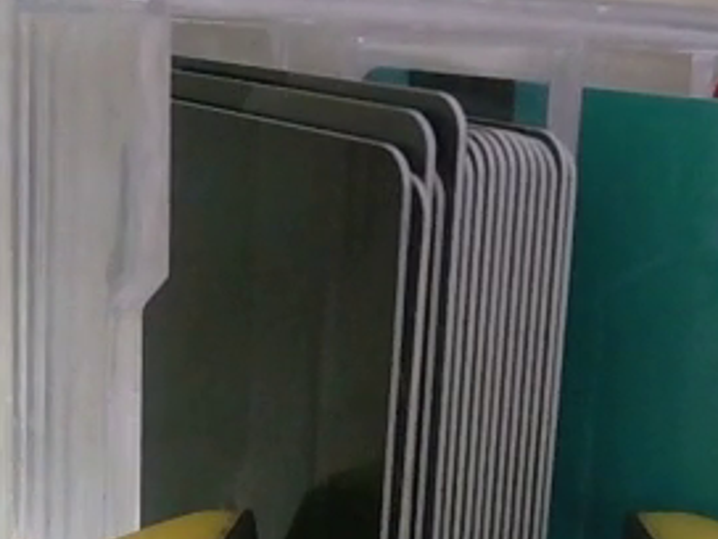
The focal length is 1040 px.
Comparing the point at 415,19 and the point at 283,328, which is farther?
the point at 415,19

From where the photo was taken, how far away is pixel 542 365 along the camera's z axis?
8.3 centimetres

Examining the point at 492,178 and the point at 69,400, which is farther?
the point at 69,400

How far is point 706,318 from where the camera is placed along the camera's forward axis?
0.088m

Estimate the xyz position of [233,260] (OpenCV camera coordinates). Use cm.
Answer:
(-1.1, -0.1, 9.7)

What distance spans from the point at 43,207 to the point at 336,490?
6.0 cm

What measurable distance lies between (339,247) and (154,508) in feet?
0.152

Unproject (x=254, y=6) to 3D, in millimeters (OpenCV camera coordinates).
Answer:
(-13, -32, 126)

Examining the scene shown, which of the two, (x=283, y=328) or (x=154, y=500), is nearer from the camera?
(x=283, y=328)

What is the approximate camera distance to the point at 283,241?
89 millimetres

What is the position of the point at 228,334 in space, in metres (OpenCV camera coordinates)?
(-0.012, 0.006, 0.099)

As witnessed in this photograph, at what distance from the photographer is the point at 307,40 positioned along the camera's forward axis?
0.128 m

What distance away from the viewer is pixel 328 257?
0.277 feet

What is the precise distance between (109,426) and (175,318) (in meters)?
0.034

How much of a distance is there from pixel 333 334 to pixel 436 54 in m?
0.058

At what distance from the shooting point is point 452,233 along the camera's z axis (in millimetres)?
77

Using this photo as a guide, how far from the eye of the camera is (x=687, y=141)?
3.45 inches

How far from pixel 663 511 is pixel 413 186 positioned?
0.121 feet

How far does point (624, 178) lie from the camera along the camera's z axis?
9.2 cm

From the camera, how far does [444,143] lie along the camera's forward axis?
77mm

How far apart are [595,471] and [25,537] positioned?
78 mm
